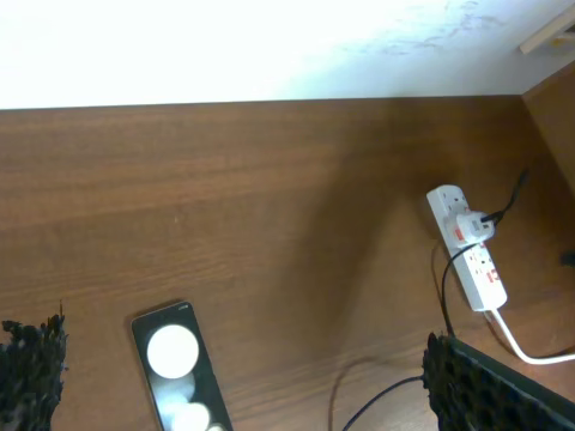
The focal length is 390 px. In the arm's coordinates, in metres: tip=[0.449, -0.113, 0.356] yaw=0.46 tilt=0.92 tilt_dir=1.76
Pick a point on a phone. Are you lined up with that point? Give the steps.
Phone: pixel (186, 395)
Going straight down, the gripper lands at: (135, 378)
Offset right in the picture ≈ 0.056 m
Offset up in the picture ≈ -0.015 m
Picture right, in the arm's axes = (cos(yaw), sin(yaw)) = (cos(0.46), sin(0.46)) = (0.896, 0.444)
Picture up, in the arm's axes = (-sin(yaw), cos(yaw)) = (-0.444, 0.896)
Move = offset right × picture right + offset up × picture up = 0.056 × (0.896, 0.444) + (-0.015) × (-0.444, 0.896) = (0.057, 0.011) m
Goal = tip + move = (0.449, -0.113) + (0.057, 0.011) = (0.506, -0.102) m
Length of the move = √(0.057² + 0.011²) = 0.058 m
Lined up (within 0.02 m)? 0.058 ≥ 0.02, so no
